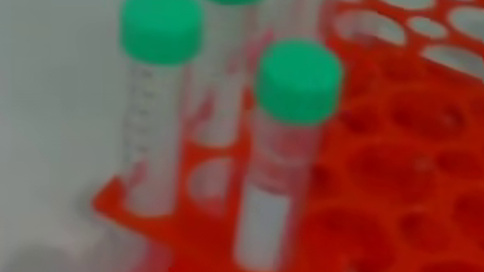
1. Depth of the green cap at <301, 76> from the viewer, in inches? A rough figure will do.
It's 9 in away.
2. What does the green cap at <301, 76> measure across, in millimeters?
About 20 mm, judging by the image.
